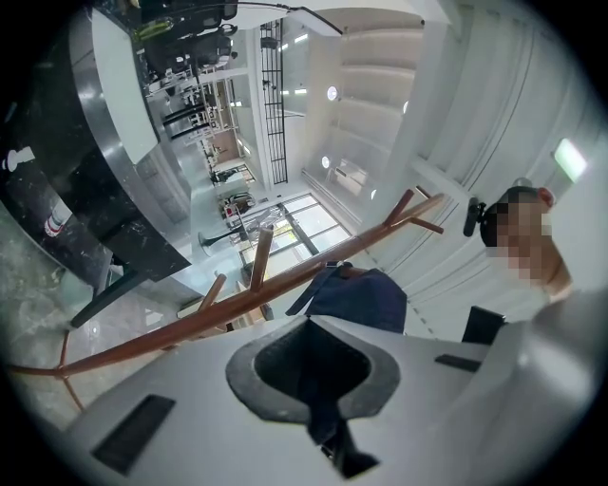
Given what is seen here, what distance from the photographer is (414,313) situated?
215.5 cm

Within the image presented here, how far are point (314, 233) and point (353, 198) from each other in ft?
6.509

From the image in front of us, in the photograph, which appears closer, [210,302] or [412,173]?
[210,302]

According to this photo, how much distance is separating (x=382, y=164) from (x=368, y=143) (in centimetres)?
85.7

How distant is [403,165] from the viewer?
1267 millimetres

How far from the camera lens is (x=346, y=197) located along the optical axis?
5.257 metres

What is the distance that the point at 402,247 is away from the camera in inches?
78.22

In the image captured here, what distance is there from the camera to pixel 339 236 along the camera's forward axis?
17.001ft

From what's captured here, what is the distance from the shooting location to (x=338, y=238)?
16.794 ft

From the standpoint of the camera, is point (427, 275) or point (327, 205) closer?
point (427, 275)

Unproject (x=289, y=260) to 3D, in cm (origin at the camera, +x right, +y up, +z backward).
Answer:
(-54.5, -54.4, -465.0)

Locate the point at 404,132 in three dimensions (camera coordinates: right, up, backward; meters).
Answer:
(1.003, 1.143, -1.070)

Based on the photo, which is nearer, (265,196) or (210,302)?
(210,302)

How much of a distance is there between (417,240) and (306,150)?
18.573ft

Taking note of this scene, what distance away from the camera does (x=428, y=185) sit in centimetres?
126.2

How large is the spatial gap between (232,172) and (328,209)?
14.291 ft

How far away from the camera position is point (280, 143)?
4809mm
